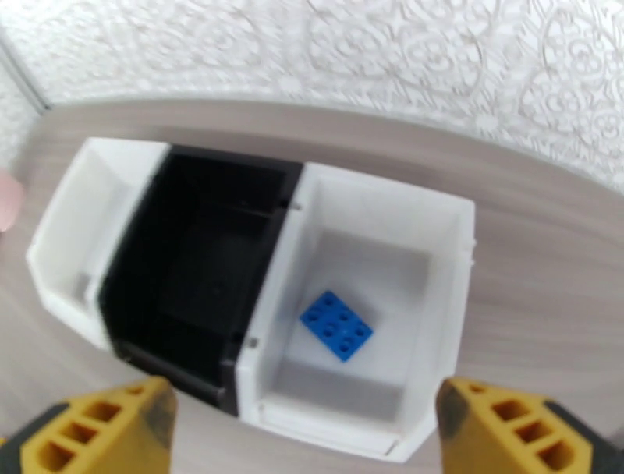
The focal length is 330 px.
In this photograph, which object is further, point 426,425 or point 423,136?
point 423,136

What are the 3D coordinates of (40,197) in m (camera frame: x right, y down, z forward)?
(-0.404, -0.064, 0.354)

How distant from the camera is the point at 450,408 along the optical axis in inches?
3.17

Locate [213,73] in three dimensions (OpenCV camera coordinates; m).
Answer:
(-0.126, -0.220, 0.376)

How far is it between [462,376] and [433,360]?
0.076 m

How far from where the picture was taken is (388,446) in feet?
0.582

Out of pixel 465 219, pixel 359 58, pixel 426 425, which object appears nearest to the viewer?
pixel 426 425

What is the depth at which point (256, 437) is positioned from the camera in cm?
21.9

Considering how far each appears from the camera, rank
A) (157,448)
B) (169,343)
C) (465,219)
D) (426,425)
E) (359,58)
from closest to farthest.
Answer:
(157,448) → (426,425) → (465,219) → (169,343) → (359,58)

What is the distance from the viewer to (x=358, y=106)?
1.226 ft

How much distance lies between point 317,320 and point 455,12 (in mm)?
300

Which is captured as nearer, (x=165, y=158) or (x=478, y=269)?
(x=165, y=158)

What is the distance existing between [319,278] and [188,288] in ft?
0.379

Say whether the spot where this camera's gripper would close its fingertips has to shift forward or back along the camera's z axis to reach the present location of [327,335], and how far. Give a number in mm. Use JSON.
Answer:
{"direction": "forward", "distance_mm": 138}

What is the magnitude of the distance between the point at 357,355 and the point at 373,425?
0.058 m

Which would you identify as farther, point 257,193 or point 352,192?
point 257,193

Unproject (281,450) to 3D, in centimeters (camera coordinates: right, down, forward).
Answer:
(-2.1, 16.4, 21.4)

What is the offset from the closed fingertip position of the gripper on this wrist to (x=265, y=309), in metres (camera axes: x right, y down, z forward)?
(-0.027, -0.009, 0.094)

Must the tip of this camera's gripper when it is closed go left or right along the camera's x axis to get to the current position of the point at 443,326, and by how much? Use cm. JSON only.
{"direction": "right", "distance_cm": 7.8}

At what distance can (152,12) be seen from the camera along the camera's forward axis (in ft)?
0.933

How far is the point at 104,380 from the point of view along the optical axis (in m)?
0.244

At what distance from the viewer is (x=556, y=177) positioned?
291mm

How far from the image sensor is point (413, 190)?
20.8cm

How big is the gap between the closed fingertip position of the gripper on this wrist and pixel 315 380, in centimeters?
15.6

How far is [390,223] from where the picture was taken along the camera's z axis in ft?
0.795

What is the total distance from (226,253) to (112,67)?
38.6cm

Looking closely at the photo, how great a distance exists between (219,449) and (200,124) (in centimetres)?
34.8
